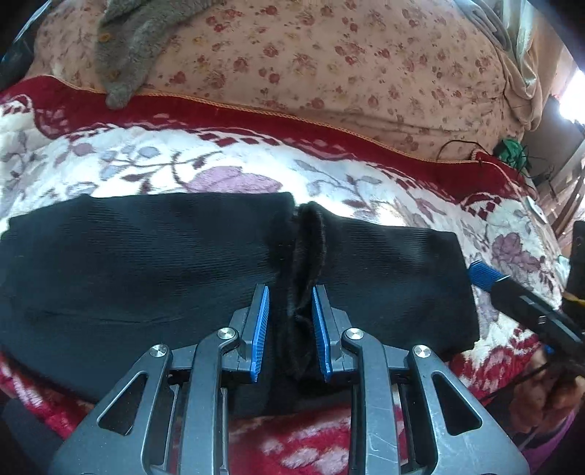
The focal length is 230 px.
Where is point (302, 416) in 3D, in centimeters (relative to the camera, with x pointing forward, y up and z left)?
(12.1, -12.4, -0.9)

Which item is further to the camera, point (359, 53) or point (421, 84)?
point (421, 84)

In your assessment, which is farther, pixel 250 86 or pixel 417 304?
pixel 250 86

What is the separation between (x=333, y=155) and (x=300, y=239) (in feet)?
0.739

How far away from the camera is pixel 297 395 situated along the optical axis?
0.106 metres

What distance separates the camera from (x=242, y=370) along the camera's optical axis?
2.56 inches

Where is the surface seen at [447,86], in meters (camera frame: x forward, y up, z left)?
(0.380, 0.407, -0.420)

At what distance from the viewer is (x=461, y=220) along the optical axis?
349mm

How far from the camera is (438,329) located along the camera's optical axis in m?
0.141

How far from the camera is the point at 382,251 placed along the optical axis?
158 mm

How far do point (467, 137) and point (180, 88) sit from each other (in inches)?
27.10

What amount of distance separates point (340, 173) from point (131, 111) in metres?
0.370

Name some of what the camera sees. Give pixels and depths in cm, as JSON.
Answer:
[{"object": "floral blanket", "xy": [182, 160], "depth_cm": 21.9}]

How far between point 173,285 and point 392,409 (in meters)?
0.124

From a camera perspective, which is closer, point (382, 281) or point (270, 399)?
point (270, 399)

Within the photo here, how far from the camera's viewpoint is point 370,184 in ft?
0.913

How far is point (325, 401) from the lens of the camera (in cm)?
11.2

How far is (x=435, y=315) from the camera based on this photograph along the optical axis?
14.7 centimetres
